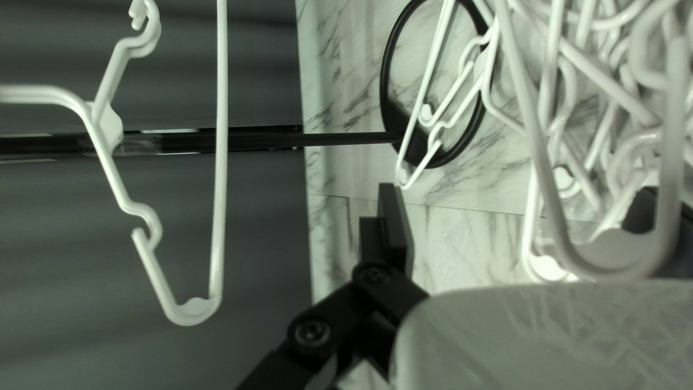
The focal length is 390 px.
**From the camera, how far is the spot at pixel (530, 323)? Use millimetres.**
75 mm

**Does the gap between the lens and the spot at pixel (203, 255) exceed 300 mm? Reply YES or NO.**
YES

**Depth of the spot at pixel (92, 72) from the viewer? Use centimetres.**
65.0 cm

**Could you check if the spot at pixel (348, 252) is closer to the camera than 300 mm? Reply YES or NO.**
NO

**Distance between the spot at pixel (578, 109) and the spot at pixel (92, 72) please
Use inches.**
27.9 in

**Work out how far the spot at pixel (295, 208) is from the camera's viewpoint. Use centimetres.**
80.1 cm

